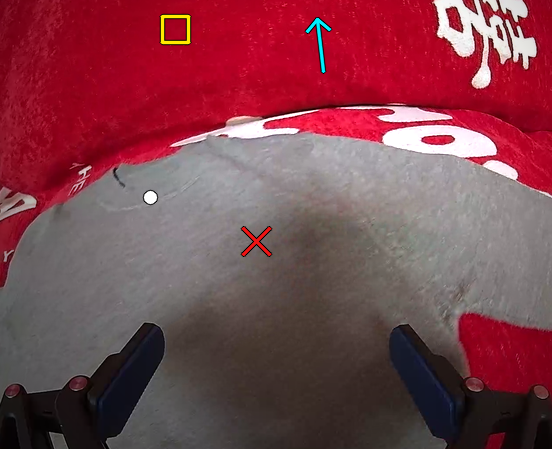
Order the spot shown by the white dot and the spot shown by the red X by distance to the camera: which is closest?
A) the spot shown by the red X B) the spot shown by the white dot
A)
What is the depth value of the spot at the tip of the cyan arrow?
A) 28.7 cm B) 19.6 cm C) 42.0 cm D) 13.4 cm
B)
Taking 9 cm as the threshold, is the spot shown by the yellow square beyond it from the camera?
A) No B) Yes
B)
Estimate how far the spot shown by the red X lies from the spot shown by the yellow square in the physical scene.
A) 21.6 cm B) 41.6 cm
A)
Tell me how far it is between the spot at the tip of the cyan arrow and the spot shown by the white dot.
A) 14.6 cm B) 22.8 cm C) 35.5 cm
B)
